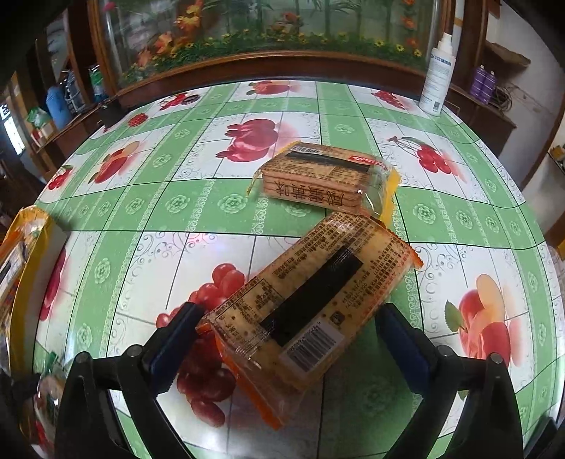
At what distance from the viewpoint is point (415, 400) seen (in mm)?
82

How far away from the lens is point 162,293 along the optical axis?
120 mm

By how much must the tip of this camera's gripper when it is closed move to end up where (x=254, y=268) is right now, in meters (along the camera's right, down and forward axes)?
(-0.021, -0.021, 0.000)

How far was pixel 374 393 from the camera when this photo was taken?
8.8 cm

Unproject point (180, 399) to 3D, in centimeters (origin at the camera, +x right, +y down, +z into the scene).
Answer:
(-5.9, 8.6, 8.5)

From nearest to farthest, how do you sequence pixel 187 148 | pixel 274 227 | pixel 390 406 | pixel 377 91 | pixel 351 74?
pixel 390 406 → pixel 274 227 → pixel 187 148 → pixel 377 91 → pixel 351 74

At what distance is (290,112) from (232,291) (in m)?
0.24

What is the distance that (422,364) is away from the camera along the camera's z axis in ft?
0.20

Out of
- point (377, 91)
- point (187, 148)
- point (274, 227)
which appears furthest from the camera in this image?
point (377, 91)

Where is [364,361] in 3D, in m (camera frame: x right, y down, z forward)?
(0.041, 0.063, 0.099)

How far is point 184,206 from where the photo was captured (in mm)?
159

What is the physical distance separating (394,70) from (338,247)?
1.13m

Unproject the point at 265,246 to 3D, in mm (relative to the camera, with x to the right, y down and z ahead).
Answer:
(-15, 2, 138)

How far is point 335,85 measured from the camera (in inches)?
12.53

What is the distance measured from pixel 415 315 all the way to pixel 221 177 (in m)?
0.18

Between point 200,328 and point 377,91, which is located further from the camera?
point 377,91

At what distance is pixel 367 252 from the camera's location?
11.2 centimetres

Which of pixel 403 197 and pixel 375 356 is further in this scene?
pixel 403 197

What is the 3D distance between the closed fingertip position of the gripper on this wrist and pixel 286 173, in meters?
0.08

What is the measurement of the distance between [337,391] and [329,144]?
209 millimetres

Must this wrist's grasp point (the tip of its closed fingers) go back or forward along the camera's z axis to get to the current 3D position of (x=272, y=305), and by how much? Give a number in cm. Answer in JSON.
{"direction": "back", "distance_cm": 3.3}

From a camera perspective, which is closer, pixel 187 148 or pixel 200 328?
pixel 200 328

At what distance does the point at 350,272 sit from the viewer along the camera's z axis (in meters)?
0.10

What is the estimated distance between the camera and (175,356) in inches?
2.98

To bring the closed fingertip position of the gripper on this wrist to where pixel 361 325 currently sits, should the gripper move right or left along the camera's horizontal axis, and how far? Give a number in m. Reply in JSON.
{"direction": "right", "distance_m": 0.033}

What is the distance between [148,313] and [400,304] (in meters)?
0.16

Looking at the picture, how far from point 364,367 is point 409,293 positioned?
0.174 ft
